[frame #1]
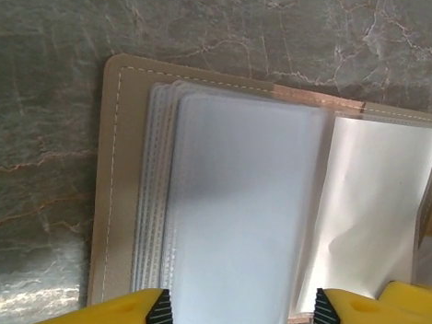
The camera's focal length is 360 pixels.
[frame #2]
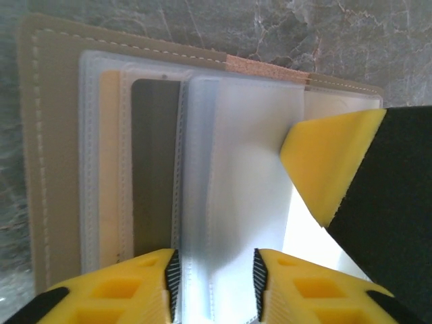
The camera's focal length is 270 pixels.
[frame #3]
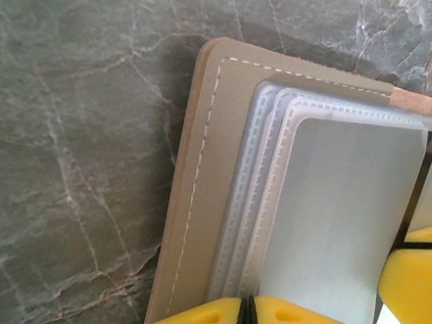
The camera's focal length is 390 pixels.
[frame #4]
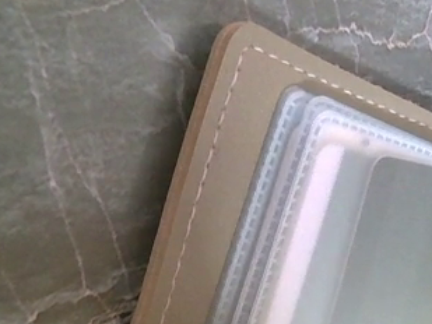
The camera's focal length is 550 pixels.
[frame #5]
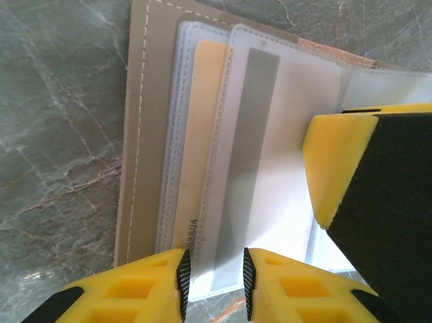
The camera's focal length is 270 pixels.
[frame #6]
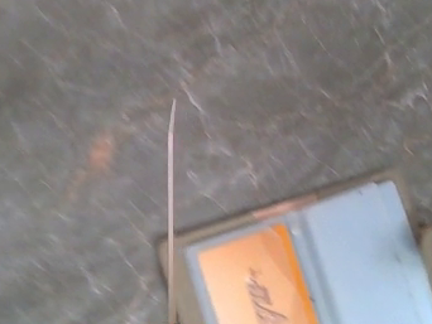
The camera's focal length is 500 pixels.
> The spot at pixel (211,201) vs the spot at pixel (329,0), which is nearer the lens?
spot at pixel (211,201)
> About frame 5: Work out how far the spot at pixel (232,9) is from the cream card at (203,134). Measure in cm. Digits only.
4.2
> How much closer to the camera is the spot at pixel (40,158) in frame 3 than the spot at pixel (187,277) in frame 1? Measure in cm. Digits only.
5.5
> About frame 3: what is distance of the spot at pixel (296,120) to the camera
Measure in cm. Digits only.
8.4
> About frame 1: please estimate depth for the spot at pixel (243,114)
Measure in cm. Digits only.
12.1
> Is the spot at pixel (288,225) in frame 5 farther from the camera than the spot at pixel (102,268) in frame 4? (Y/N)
Y.
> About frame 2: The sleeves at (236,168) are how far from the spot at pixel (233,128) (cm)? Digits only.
1.6
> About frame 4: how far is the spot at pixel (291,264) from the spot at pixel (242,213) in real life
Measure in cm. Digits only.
1.4
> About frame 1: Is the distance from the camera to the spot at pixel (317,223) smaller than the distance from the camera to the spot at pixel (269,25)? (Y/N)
N.
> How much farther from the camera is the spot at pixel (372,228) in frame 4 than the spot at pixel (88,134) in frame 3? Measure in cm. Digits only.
2.6
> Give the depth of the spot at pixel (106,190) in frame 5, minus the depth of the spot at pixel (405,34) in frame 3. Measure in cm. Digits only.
-2.3
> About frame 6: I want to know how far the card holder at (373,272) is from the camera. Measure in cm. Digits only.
29.5
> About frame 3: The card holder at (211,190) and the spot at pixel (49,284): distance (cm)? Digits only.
3.7
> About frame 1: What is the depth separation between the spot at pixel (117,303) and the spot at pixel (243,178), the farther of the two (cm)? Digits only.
4.5
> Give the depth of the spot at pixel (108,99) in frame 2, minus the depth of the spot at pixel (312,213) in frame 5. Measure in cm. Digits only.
-3.6
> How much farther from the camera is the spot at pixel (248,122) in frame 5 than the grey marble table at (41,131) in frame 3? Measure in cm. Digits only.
2.4
